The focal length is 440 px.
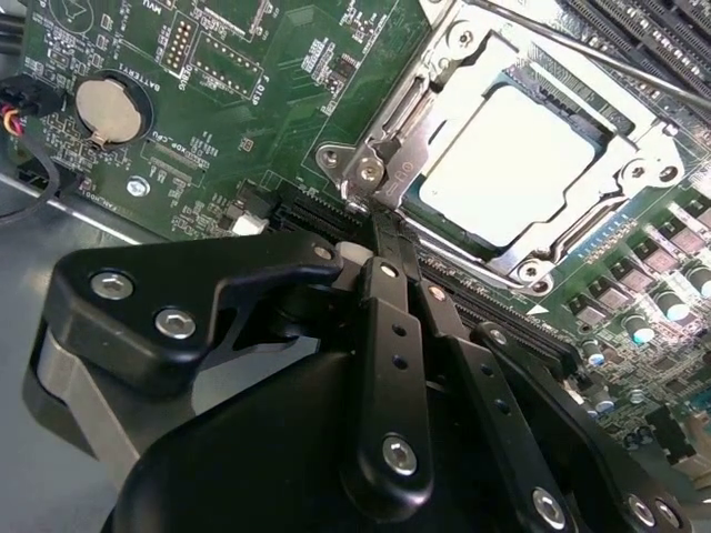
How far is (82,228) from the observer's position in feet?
0.504

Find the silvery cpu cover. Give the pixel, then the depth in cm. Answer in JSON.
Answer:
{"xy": [409, 108], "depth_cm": 12.8}

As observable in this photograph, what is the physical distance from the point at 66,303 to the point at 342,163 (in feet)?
0.319

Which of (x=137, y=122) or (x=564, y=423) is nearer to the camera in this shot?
(x=564, y=423)

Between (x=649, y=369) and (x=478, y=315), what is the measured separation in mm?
85

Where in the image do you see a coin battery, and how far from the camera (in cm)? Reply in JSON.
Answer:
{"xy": [110, 106], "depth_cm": 13.3}

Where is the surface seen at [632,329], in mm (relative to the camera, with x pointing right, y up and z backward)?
(109, -25, -171)

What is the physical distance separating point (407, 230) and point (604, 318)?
9.2 cm

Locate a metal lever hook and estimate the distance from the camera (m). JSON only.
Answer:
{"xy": [351, 204], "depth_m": 0.150}

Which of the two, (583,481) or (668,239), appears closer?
(583,481)

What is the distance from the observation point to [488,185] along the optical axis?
139 millimetres

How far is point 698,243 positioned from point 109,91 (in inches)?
7.70

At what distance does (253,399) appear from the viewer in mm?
69

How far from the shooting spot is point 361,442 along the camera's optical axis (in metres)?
0.062

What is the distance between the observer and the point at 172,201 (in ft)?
0.519

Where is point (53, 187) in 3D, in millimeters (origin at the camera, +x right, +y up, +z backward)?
(-96, 25, -139)

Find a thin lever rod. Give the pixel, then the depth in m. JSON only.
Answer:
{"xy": [600, 57], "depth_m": 0.122}

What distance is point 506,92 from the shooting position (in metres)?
0.122

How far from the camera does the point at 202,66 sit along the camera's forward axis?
0.430 feet

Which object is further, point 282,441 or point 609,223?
point 609,223

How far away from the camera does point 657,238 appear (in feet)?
0.503
